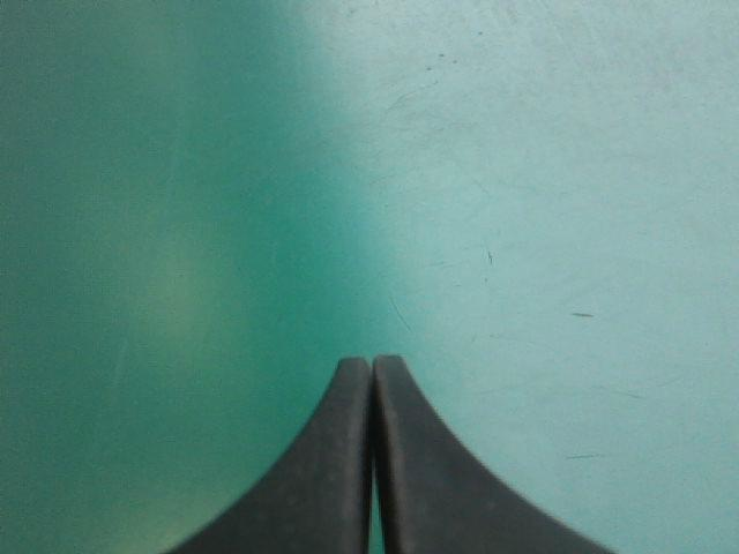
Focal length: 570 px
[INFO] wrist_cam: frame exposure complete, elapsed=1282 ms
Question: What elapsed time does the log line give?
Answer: The elapsed time is 1282 ms.

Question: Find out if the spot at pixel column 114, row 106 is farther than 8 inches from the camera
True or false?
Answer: true

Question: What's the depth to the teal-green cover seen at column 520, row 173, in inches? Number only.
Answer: 11.8

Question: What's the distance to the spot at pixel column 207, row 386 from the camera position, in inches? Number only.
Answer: 10.4

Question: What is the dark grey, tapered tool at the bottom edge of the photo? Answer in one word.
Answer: Gripper

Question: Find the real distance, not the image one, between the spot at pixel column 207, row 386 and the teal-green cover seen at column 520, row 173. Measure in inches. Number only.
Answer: 7.4

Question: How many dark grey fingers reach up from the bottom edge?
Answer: There are two fingers.

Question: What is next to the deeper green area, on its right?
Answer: A paler, scratched area

